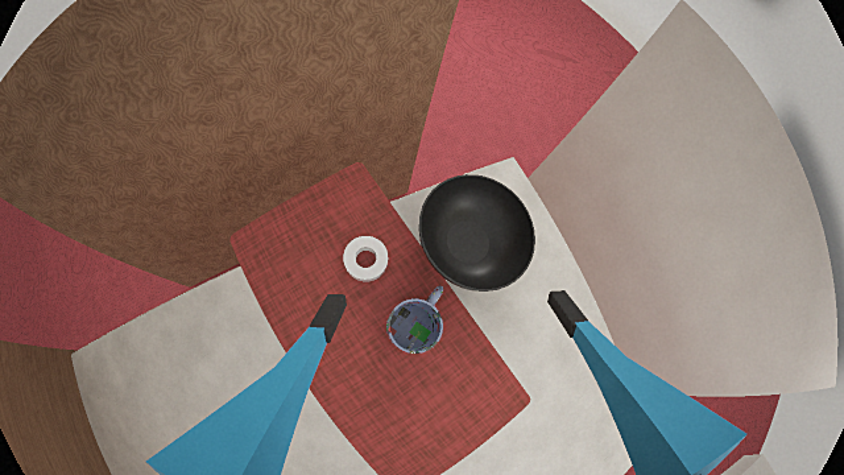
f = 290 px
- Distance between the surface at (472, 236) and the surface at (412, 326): 177 millimetres
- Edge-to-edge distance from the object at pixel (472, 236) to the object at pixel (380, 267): 54 millimetres
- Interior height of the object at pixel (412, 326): 53 millimetres
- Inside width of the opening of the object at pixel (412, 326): 66 millimetres
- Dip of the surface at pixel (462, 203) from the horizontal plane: 41 degrees
